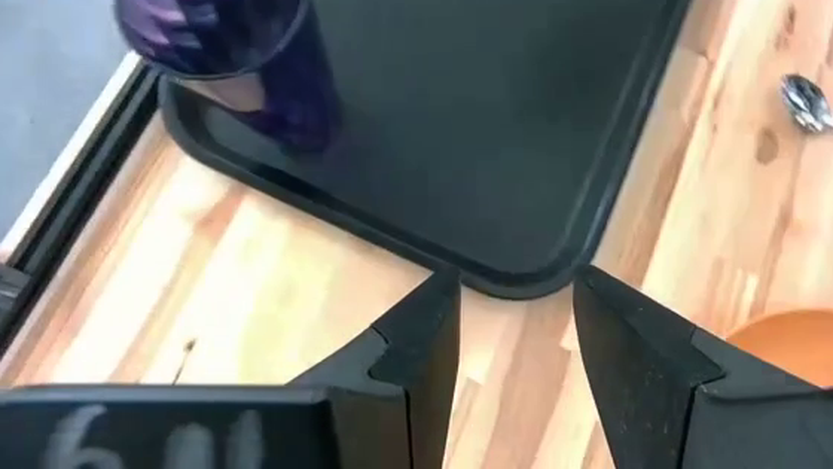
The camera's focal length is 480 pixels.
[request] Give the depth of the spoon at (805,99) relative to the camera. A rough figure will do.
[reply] 16 inches
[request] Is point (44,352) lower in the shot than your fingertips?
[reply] yes
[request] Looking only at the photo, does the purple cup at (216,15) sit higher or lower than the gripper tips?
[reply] higher
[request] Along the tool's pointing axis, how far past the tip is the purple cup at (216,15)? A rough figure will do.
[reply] 8 inches
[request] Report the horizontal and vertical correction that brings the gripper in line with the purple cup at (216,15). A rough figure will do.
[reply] 6 inches to the left; 3 inches up
